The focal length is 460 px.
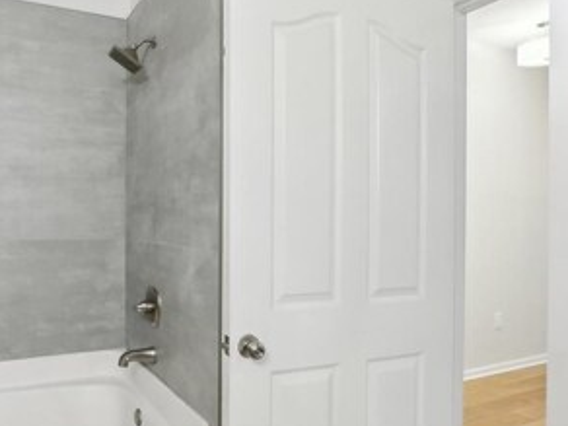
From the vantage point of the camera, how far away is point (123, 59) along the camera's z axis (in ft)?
6.06

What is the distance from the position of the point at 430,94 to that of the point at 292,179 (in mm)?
568

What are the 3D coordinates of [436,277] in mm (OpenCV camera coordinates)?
(451, 204, 1608)

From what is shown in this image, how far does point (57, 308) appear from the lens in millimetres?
1984

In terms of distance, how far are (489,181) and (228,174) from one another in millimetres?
3169

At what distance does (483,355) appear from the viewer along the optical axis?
3.85 meters

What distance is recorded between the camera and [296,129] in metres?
1.32

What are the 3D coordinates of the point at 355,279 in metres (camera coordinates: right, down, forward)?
(0.18, 0.19, 1.43)

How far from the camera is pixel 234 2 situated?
1.21m

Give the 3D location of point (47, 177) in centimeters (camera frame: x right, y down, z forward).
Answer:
(-111, -17, 196)

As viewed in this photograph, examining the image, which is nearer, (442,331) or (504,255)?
(442,331)

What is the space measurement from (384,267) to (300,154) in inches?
17.4

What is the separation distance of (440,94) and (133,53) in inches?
48.0

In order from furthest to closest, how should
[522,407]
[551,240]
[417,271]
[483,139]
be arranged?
1. [483,139]
2. [522,407]
3. [551,240]
4. [417,271]

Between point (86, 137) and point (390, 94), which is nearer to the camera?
point (390, 94)

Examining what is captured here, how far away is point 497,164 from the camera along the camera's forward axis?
13.1ft

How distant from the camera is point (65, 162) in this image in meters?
2.01

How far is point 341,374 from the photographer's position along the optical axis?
141 centimetres

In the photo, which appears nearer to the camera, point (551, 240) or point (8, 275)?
point (8, 275)

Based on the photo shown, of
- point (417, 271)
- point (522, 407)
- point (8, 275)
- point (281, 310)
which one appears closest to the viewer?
point (281, 310)

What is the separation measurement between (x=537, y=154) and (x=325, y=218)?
346 centimetres

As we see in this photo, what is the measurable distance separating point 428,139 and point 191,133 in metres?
0.75

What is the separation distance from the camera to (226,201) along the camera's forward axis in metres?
1.25
